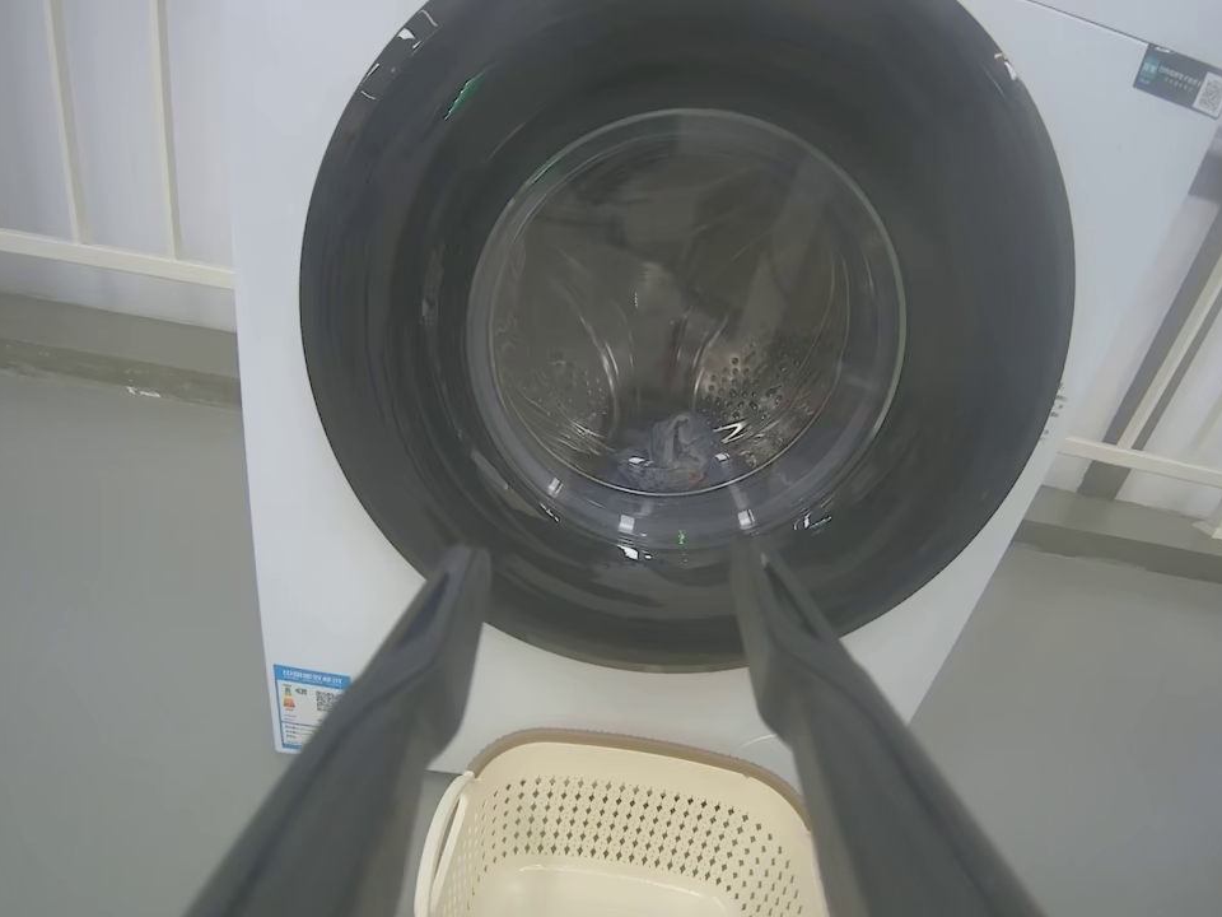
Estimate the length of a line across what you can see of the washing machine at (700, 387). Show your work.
True size ≈ 57.4 cm
Edge pixels: (242, 387), (1085, 387)
Size in the image = 1085 - 242 = 843 px
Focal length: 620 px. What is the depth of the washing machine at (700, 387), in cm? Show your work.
Distance = focal length × true size / size in the image = 620 × 57.4 / 843 = 42.2 cm
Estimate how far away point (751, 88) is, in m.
0.328
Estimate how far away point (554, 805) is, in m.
0.506
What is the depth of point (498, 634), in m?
0.494
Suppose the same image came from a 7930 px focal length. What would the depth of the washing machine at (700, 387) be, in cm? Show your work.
Distance = focal length × true size / size in the image = 7930 × 57.4 / 843 = 540.0 cm
